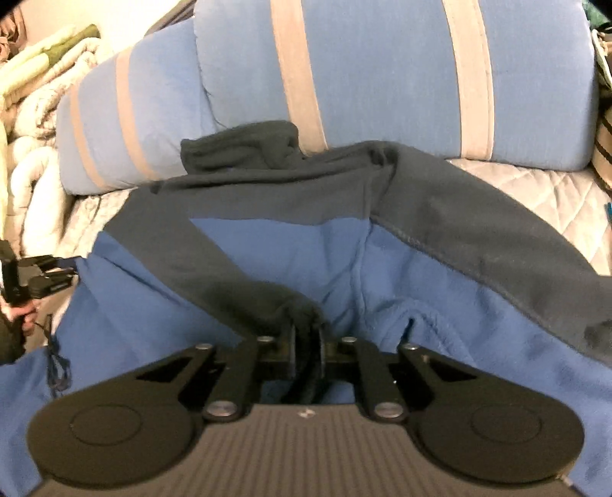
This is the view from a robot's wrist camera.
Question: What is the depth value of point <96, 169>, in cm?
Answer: approx. 52.5 centimeters

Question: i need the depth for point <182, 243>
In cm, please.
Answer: approx. 31.8 centimeters

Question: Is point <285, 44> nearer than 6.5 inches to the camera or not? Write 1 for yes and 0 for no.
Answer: 0

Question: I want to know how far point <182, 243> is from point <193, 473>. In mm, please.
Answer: approx. 315 millimeters

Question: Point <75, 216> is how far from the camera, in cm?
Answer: approx. 59.7 centimeters

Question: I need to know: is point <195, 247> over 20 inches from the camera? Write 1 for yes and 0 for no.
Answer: 0

